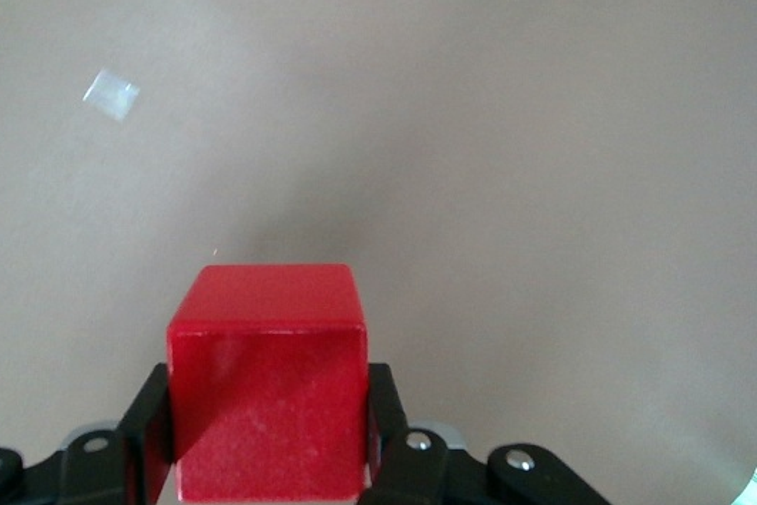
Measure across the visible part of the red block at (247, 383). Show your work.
Real size ≈ 4.9 cm
Endpoints: (169, 385), (368, 381)
Size in pixels = √((368 - 169)² + (385 - 381)²) = 199 px
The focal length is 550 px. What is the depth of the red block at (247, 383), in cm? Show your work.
Distance = focal length × real size / size in pixels = 550 × 4.9 / 199 = 13.5 cm
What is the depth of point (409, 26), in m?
0.421
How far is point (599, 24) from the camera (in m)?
0.450
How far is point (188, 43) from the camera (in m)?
0.391
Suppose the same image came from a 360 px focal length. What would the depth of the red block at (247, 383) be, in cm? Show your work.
Distance = focal length × real size / size in pixels = 360 × 4.9 / 199 = 8.9 cm
